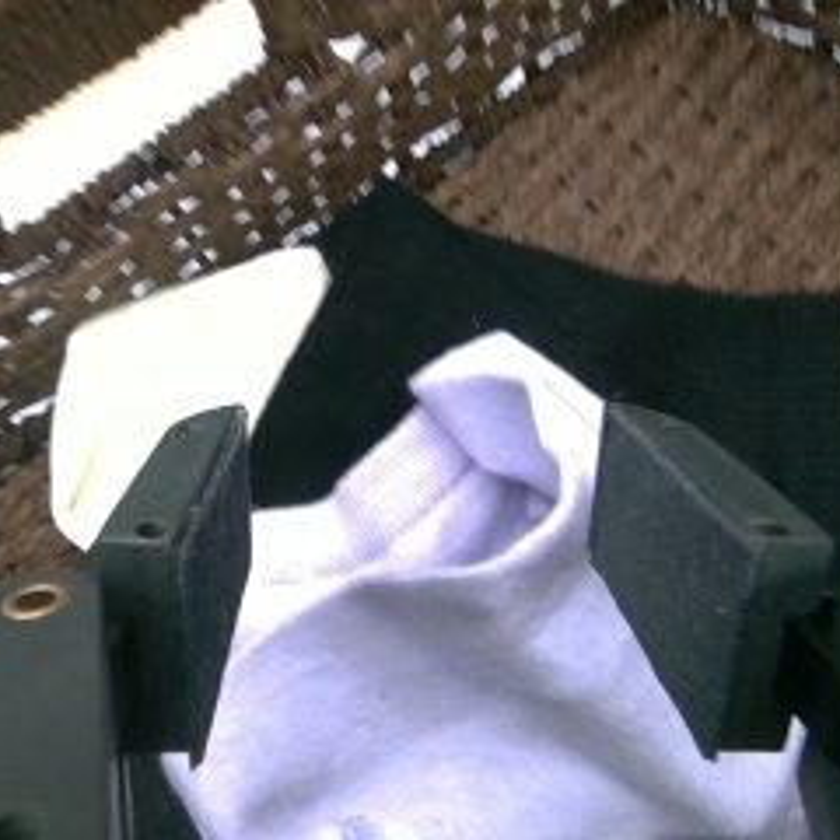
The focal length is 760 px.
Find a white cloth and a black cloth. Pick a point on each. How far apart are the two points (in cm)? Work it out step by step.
White cloth: pixel (187, 355), depth: about 20.3 cm
Black cloth: pixel (736, 362), depth: about 18.4 cm
Difference in the image plane: about 13.7 cm
Depth difference = 20.3 - 18.4 = 1.9 cm
Distance = sqrt(difference in the image plane^2 + depth difference^2) = sqrt(13.7^2 + 1.9^2) = 13.8 cm
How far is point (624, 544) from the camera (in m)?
0.092
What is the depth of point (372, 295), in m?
0.173
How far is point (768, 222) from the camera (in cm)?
20.9
